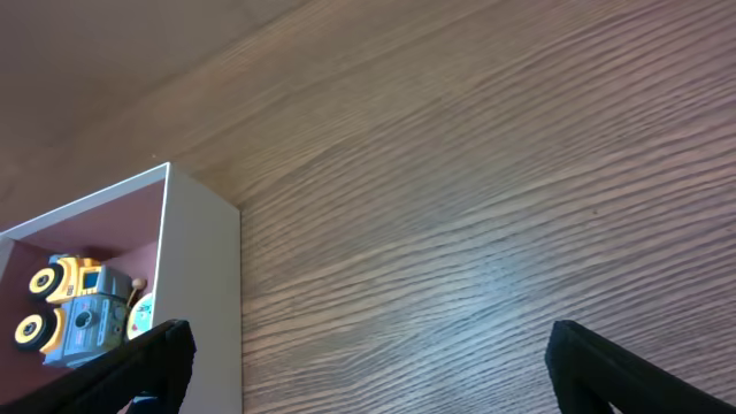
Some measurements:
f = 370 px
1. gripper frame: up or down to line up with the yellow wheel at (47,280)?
down
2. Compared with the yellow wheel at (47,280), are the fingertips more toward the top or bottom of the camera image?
bottom
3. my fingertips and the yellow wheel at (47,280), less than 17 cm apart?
no
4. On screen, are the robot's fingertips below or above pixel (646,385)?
above
